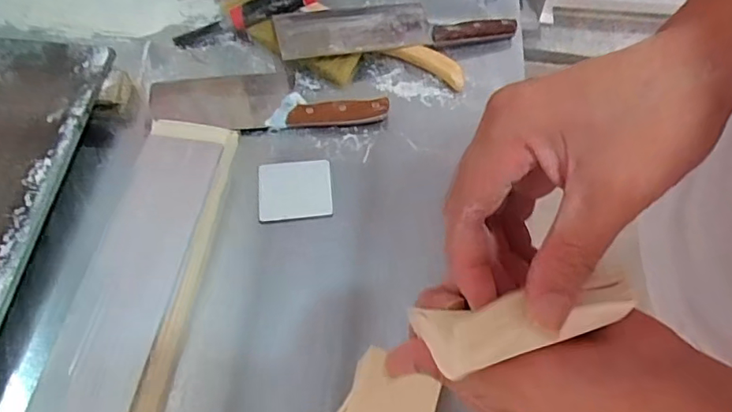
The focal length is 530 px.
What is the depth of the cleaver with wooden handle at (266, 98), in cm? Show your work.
Edge pixels: (149, 104), (387, 97)
Real span: about 29.6 cm
Span in the image = sqrt((387 - 149)^2 + (104 - 97)^2) = 238 px
Depth = focal length * real span / span in the image = 530 * 29.6 / 238 = 65.9 cm
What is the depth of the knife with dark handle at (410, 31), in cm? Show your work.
Edge pixels: (277, 38), (516, 19)
Real span: about 32.5 cm
Span in the image = sqrt((516 - 277)^2 + (38 - 19)^2) = 240 px
Depth = focal length * real span / span in the image = 530 * 32.5 / 240 = 71.8 cm
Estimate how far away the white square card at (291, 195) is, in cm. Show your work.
Edge pixels: (258, 191), (332, 191)
Real span: about 8.5 cm
Span in the image = 332 - 258 = 74 px
Depth = focal length * real span / span in the image = 530 * 8.5 / 74 = 60.9 cm
